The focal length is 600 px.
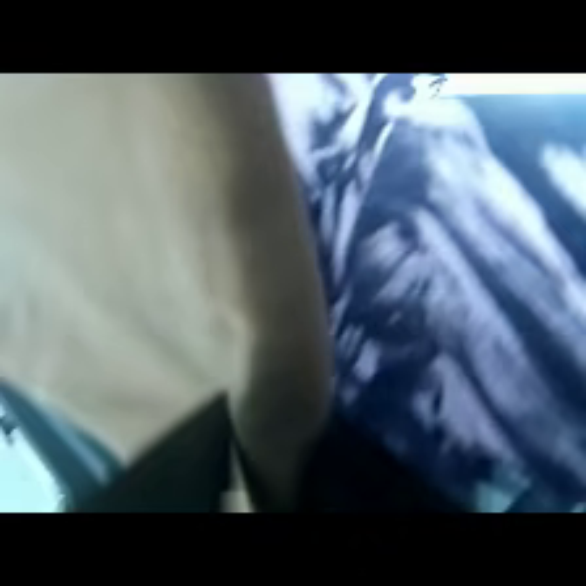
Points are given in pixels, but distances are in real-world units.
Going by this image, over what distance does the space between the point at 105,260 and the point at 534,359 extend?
15.6 centimetres

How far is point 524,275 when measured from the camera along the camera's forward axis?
0.112 meters

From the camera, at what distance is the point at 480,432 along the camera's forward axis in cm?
14.2

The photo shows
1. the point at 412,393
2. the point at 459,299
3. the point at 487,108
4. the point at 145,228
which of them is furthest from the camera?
the point at 145,228

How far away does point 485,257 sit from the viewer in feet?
0.384

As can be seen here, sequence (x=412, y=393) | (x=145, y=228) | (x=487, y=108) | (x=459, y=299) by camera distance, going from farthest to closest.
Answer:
(x=145, y=228), (x=412, y=393), (x=459, y=299), (x=487, y=108)

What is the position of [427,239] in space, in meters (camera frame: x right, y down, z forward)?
(0.037, -0.018, 0.127)

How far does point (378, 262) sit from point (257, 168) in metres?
0.039

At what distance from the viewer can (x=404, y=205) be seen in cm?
12.8

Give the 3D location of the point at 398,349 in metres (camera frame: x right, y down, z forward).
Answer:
(0.037, 0.006, 0.153)

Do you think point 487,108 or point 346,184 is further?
point 346,184

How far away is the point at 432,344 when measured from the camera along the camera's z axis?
141 mm

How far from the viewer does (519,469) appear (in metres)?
0.137

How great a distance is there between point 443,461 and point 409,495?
35 millimetres

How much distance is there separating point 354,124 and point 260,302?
0.052 m

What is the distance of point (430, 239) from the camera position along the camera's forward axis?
126mm

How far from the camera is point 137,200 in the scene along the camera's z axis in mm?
193

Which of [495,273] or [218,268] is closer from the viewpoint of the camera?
[495,273]

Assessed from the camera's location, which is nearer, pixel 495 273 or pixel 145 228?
pixel 495 273

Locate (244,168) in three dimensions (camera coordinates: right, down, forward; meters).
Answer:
(-0.003, -0.040, 0.155)

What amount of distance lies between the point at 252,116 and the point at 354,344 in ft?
0.218

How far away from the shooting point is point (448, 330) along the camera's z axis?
0.442 feet
